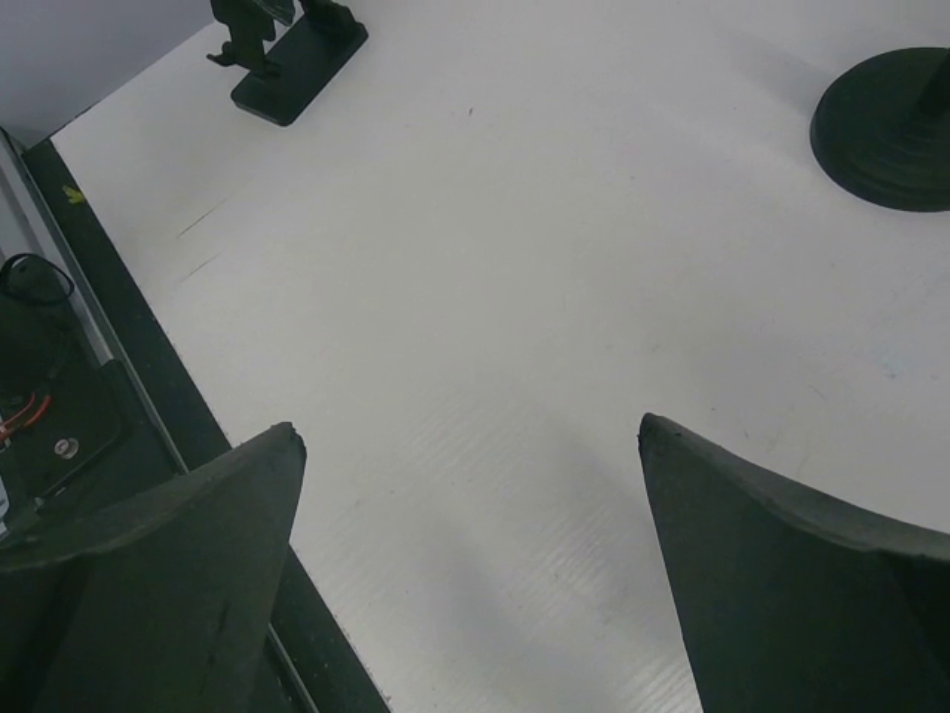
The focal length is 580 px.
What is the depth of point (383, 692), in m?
0.28
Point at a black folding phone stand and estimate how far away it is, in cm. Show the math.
Position in the image: (288, 75)
Opposite edges: (217, 63), (345, 63)
Size in the image = 345 - 217 = 128 px
Actual size ~ 9.9 cm
Depth = focal length * actual size / size in the image = 580 * 9.9 / 128 = 44.9 cm
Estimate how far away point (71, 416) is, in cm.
37.5
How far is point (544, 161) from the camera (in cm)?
39.3
